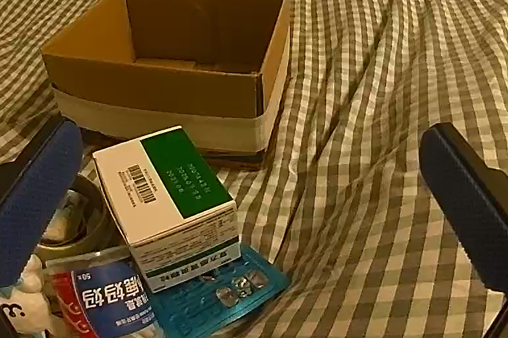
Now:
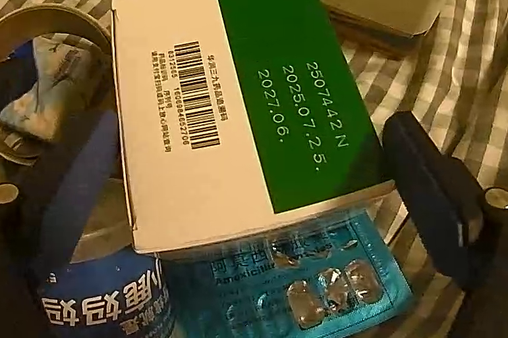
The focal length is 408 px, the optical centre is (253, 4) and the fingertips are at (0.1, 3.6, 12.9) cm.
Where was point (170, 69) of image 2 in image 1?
[128, 177]
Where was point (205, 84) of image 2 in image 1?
[144, 179]
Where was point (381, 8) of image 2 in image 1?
[236, 143]
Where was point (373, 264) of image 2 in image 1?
[262, 271]
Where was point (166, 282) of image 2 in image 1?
[146, 294]
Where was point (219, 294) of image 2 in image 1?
[178, 304]
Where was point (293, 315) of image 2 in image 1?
[222, 303]
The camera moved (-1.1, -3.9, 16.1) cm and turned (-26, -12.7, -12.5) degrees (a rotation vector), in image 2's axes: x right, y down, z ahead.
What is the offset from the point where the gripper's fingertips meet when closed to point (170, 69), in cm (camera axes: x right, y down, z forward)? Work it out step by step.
In image 1: (128, 177)
Lens distortion: too large to triangulate
Depth by eye ≈ 11.8 cm
Right of the camera = (x - centre x) × depth / focal length = (170 - 253) × 11.8 / 408 = -2.4 cm
Down from the camera = (y - centre y) × depth / focal length = (69 - 4) × 11.8 / 408 = 1.9 cm
Offset = (right, down, depth) - fingertips = (-2.4, 1.9, 11.8) - (0.1, 3.6, 12.9) = (-2.5, -1.7, -1.1) cm
Would the fingertips close on that exact spot? no
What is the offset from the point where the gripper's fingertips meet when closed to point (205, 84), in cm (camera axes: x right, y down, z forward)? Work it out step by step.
In image 1: (144, 179)
Lens distortion: too large to triangulate
Depth by eye ≈ 11.5 cm
Right of the camera = (x - centre x) × depth / focal length = (205 - 253) × 11.5 / 408 = -1.4 cm
Down from the camera = (y - centre y) × depth / focal length = (84 - 4) × 11.5 / 408 = 2.3 cm
Offset = (right, down, depth) - fingertips = (-1.4, 2.3, 11.5) - (0.1, 3.6, 12.9) = (-1.5, -1.3, -1.4) cm
Would the fingertips close on that exact spot? maybe
